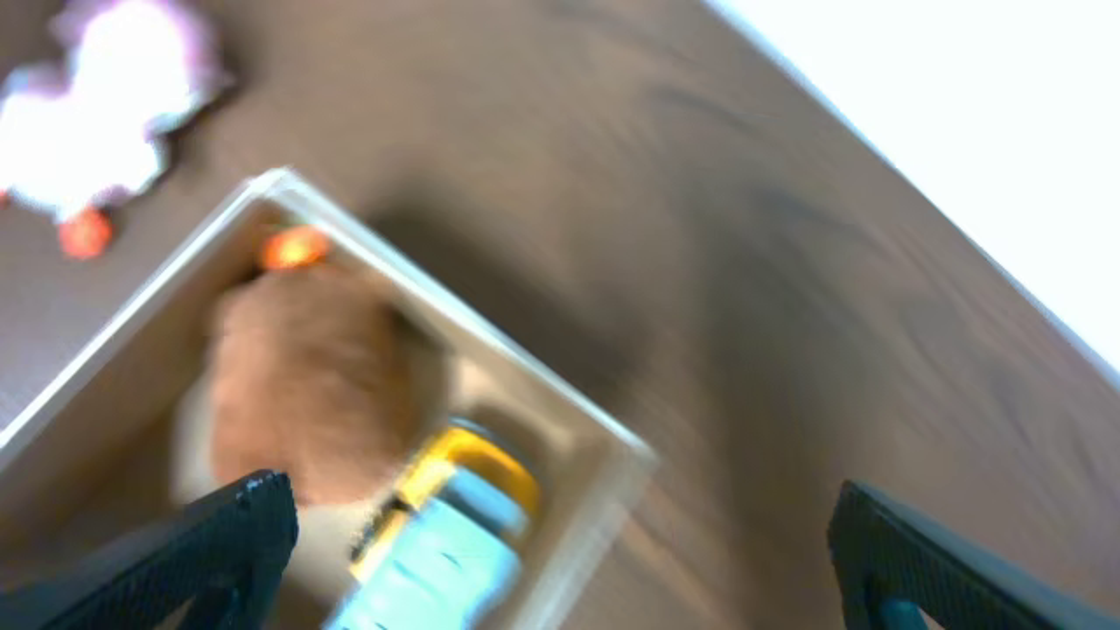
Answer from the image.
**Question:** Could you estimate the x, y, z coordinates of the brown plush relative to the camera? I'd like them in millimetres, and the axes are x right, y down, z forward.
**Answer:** -94, 34, 219

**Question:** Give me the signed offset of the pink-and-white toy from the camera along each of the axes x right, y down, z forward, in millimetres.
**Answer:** -220, -95, 268

